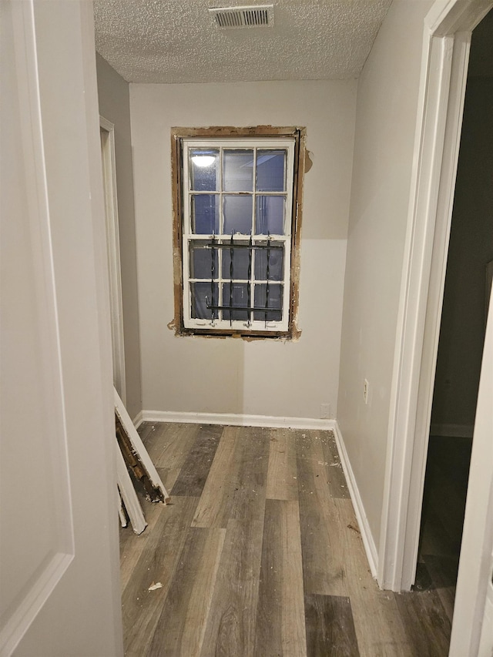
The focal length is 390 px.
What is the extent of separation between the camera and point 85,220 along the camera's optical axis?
0.61m

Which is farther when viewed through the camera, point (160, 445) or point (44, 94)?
point (160, 445)

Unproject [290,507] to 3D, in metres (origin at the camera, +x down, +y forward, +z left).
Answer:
(1.04, 2.29, -0.26)

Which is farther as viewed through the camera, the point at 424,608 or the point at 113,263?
the point at 113,263

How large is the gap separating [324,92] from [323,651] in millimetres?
3193

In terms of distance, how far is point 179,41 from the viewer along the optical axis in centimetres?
230

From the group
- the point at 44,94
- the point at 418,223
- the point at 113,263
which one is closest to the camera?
the point at 44,94

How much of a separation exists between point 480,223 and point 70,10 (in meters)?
3.16

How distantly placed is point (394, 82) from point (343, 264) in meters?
1.40

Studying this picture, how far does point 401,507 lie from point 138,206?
8.83ft

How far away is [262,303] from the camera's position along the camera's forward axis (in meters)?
3.21

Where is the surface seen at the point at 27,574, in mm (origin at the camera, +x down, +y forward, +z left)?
(317, 508, 282)

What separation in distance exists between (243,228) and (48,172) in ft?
8.73

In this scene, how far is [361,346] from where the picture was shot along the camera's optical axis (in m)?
2.30

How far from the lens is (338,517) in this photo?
222cm

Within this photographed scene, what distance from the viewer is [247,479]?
2564 millimetres

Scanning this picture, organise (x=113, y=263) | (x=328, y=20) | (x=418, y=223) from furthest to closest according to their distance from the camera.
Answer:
(x=113, y=263) → (x=328, y=20) → (x=418, y=223)

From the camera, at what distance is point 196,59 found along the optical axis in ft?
8.30

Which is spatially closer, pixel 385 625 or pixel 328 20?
pixel 385 625

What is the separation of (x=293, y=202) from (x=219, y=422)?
1895 millimetres

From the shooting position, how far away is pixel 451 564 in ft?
6.10

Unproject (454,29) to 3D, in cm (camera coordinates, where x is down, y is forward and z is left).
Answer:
(-96, 126, -67)

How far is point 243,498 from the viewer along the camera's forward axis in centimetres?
236
